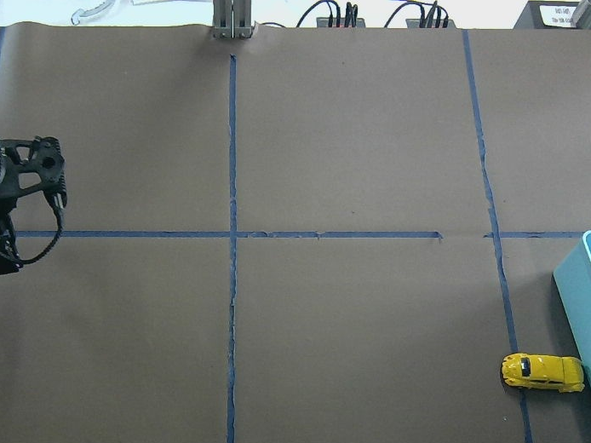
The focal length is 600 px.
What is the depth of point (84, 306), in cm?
85.8
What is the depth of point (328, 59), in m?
1.022
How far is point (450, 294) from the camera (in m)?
0.865
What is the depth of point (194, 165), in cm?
94.1
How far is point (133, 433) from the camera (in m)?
0.792
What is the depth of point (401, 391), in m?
0.818
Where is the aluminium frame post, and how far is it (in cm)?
(231, 18), 99.0 cm
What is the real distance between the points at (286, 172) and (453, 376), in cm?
39.7
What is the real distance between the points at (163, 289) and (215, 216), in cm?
13.9
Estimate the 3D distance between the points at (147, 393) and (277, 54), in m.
0.618
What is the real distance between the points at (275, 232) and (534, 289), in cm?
38.6
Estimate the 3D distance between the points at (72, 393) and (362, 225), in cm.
48.6
